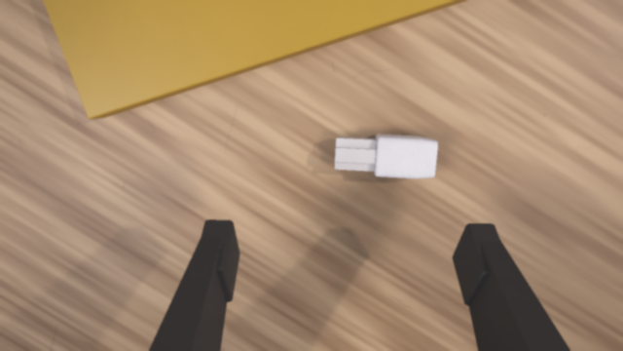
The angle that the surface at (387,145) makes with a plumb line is 88°.
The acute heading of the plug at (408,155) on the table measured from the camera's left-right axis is 2°.
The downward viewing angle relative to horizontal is 78°.
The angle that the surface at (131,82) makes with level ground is 0°.
